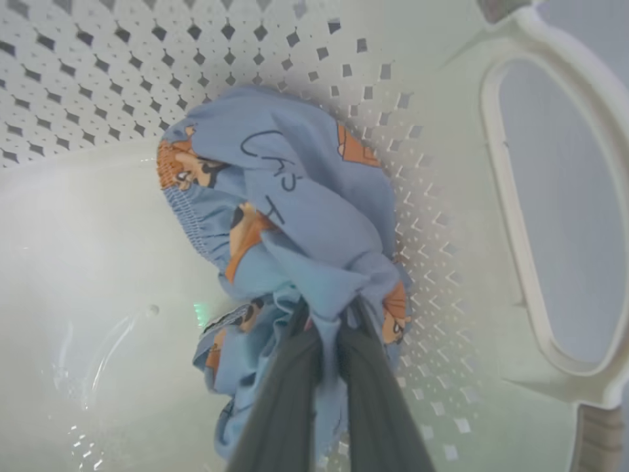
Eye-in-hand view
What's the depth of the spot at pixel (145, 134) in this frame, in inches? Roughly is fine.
It's roughly 6 in from the lens.

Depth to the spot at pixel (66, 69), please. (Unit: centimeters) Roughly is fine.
It's about 11 cm away.

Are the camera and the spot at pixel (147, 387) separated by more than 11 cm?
yes

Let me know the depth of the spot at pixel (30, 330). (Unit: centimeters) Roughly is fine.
Somewhere near 17 cm.

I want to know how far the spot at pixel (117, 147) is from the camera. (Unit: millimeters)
I'd say 164 mm.

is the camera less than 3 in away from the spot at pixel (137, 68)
no

